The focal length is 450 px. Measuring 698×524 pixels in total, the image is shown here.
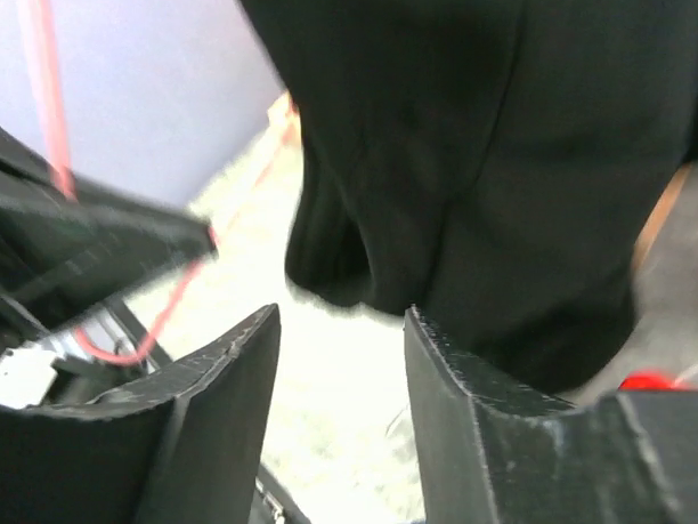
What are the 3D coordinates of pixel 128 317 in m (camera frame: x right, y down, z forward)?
(-0.327, 0.083, 0.664)

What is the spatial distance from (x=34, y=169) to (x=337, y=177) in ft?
0.421

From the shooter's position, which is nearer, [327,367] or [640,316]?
[640,316]

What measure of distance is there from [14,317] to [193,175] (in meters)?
0.626

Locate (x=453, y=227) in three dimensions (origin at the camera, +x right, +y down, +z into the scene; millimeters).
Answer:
(55, -18, 235)

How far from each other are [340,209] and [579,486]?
0.619 ft

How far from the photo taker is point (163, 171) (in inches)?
28.97

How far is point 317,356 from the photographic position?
53.6cm

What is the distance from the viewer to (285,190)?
707mm

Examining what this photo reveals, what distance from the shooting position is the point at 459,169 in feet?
0.686

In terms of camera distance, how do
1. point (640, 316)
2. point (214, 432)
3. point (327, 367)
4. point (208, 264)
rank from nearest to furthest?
point (214, 432), point (640, 316), point (327, 367), point (208, 264)

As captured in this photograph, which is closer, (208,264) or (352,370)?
(352,370)

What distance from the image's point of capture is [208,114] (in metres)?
0.747

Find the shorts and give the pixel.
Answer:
(484, 161)

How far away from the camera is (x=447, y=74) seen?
0.181m

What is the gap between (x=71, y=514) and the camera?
49mm

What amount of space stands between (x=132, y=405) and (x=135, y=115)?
70.4 cm

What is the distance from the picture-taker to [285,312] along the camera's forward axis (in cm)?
58.5
